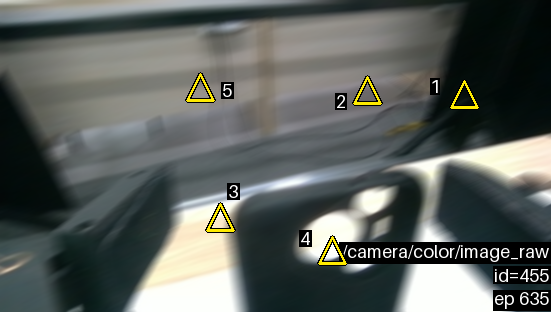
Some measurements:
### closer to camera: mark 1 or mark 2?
Mark 1.

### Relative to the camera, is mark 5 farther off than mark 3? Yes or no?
Yes.

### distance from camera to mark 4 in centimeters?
26.6 cm.

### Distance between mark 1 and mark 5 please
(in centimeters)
125.0 cm.

